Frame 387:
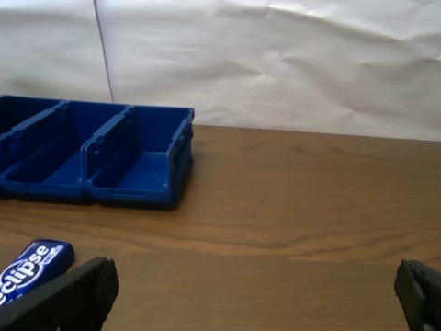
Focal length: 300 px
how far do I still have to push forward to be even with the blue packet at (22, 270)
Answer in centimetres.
9.5
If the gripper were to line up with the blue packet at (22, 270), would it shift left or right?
left
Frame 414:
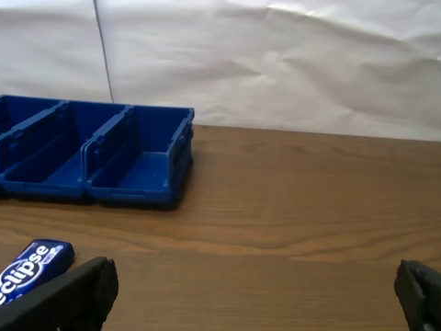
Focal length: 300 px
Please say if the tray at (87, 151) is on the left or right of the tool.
left
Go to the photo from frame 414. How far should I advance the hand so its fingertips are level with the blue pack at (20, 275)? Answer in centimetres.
9.1
